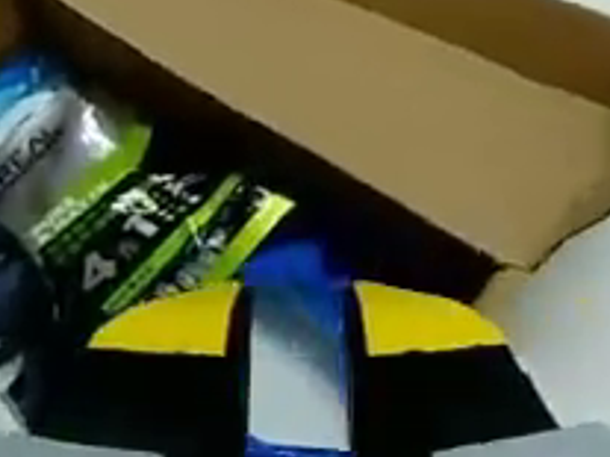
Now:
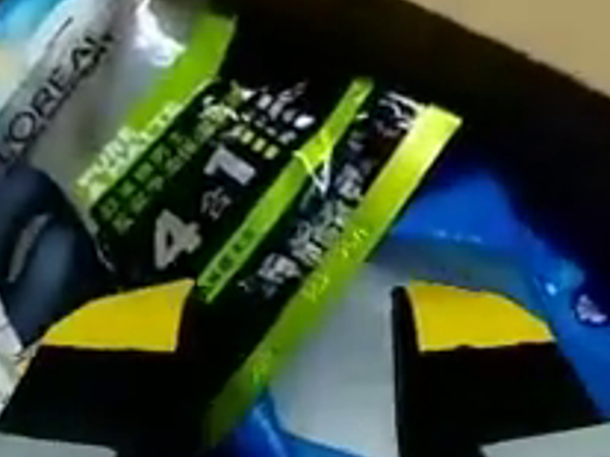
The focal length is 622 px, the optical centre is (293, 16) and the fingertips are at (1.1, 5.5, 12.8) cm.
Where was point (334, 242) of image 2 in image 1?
[203, 275]
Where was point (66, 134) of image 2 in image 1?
[21, 199]
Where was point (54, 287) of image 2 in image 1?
[5, 305]
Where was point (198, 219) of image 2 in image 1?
[116, 258]
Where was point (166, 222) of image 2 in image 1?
[93, 259]
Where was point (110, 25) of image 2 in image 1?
[61, 123]
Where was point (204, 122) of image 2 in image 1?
[125, 198]
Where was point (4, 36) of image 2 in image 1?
out of view
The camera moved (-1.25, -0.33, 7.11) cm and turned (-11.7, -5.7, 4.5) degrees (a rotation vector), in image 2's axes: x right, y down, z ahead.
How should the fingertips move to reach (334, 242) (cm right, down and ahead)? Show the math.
Same point in image 1: (203, 275)
Lens distortion: too large to triangulate
Estimated depth ≈ 12.2 cm
Right of the camera ≈ 0.8 cm
Down from the camera ≈ 4.7 cm
From the fingertips = (right, down, depth) - fingertips = (0.8, 4.7, 12.2) - (1.1, 5.5, 12.8) = (-0.3, -0.8, -0.6) cm
Would the fingertips close on that exact spot? yes
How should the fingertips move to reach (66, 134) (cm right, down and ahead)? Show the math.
Same point in image 1: (21, 199)
Lens distortion: too large to triangulate
Estimated depth ≈ 19.2 cm
Right of the camera ≈ -7.5 cm
Down from the camera ≈ 3.9 cm
From the fingertips = (right, down, depth) - fingertips = (-7.5, 3.9, 19.2) - (1.1, 5.5, 12.8) = (-8.6, -1.6, 6.4) cm
Would the fingertips close on that exact spot? no
